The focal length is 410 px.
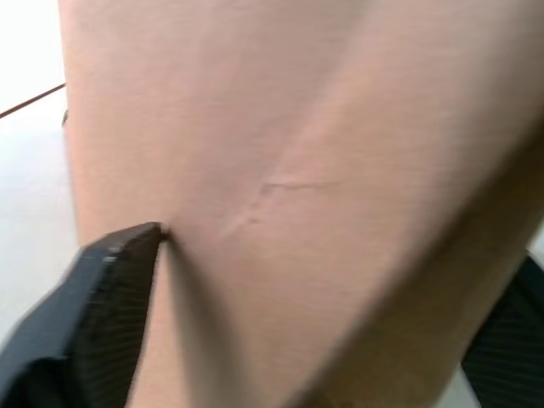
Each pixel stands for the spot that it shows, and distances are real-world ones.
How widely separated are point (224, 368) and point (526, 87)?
7.0 centimetres

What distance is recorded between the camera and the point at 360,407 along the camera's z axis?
72 millimetres

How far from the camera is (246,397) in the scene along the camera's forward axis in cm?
7.2

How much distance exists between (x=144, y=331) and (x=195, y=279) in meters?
0.016

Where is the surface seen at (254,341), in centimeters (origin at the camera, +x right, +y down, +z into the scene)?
(-0.3, 2.4, 7.1)

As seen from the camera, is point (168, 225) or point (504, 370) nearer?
point (504, 370)

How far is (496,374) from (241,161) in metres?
0.057

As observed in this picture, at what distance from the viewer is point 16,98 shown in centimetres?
23.0

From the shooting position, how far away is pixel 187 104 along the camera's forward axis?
0.088 metres

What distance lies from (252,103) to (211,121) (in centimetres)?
1.2

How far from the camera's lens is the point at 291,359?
66 millimetres

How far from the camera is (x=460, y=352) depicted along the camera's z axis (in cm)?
7.3

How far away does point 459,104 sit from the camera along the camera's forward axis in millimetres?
69

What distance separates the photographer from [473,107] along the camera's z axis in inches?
2.66

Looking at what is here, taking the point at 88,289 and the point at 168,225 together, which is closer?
the point at 88,289

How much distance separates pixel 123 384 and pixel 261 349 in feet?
0.081

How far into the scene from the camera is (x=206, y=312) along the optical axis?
82 millimetres

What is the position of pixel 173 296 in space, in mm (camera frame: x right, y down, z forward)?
(-22, 21, 92)

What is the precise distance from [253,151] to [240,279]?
0.076ft

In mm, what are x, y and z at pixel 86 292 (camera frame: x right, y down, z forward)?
(-29, 14, 61)
